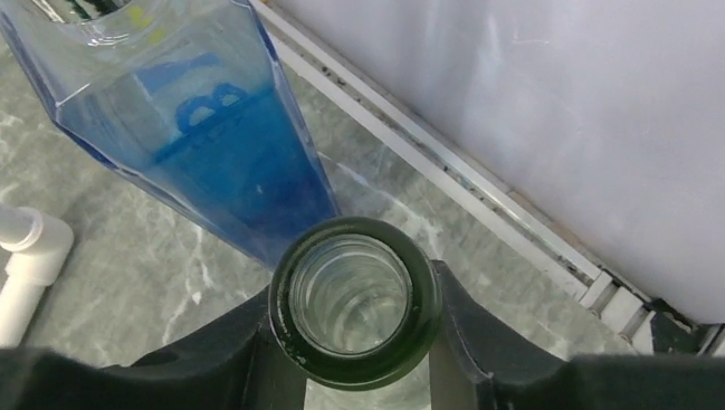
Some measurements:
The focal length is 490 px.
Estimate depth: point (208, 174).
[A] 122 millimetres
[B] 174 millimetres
[B] 174 millimetres
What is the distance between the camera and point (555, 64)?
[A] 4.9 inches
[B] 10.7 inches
[B] 10.7 inches
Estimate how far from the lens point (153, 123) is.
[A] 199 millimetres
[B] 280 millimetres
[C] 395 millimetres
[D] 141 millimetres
[D] 141 millimetres
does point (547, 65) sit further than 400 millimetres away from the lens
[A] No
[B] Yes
[A] No
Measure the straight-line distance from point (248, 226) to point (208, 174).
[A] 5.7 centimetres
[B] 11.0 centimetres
[A] 5.7 centimetres
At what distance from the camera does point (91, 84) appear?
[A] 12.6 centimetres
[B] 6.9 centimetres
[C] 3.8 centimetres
[A] 12.6 centimetres
